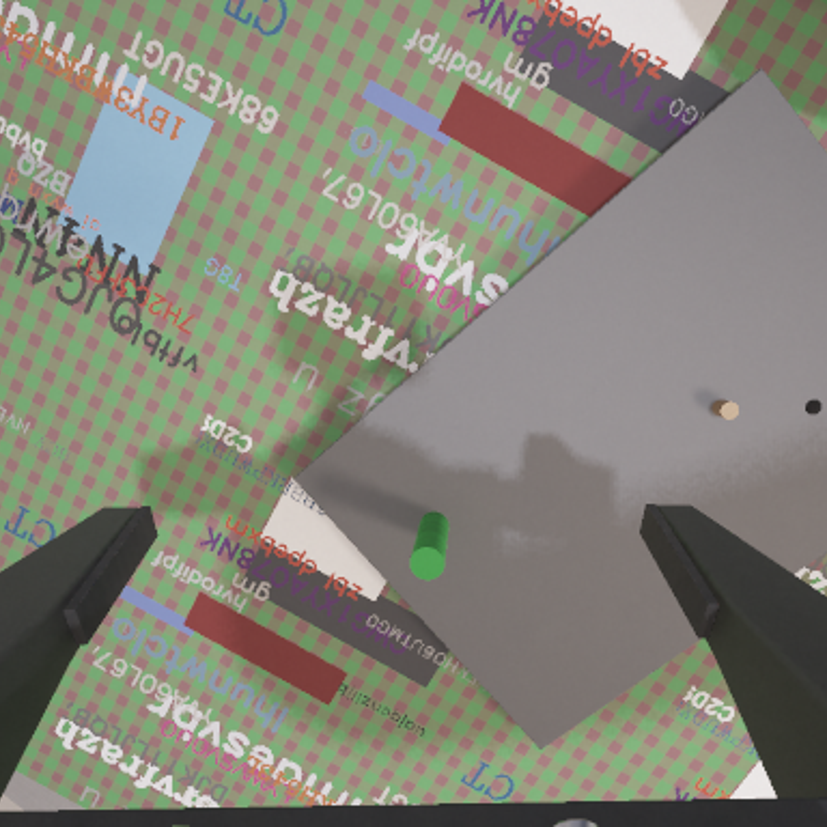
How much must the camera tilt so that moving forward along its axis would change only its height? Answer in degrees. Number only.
11
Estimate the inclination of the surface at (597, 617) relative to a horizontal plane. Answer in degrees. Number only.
0
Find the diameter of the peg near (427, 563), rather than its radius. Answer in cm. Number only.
1
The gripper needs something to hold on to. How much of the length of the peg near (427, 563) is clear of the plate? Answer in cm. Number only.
3
